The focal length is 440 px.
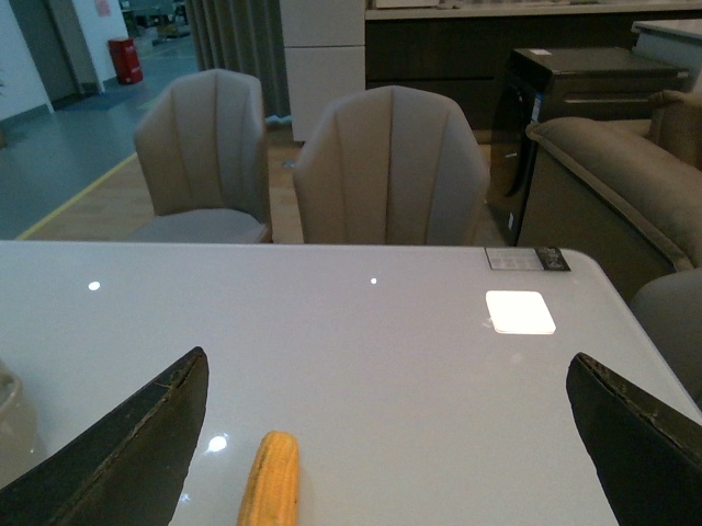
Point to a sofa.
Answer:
(603, 186)

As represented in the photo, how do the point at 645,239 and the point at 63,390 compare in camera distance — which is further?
the point at 645,239

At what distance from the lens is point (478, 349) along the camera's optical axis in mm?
602

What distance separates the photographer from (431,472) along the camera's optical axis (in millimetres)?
444

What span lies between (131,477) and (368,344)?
54.7 cm

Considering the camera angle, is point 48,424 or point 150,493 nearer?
point 150,493

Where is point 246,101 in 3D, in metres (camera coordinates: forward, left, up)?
(1.232, 0.297, 0.473)

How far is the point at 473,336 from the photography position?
0.621m

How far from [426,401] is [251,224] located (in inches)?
41.49

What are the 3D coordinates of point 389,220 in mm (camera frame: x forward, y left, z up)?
(1096, -97, 119)

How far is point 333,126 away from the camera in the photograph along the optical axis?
1.009m

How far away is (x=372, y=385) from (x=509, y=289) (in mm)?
306

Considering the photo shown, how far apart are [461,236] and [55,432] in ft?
2.706

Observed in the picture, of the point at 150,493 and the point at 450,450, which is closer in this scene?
the point at 150,493

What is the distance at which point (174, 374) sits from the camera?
87mm

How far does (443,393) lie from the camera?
21.01 inches

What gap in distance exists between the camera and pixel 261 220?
1.459 m

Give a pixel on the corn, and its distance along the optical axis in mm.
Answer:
(272, 480), 366 mm

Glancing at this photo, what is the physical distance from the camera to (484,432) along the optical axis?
1.593 feet
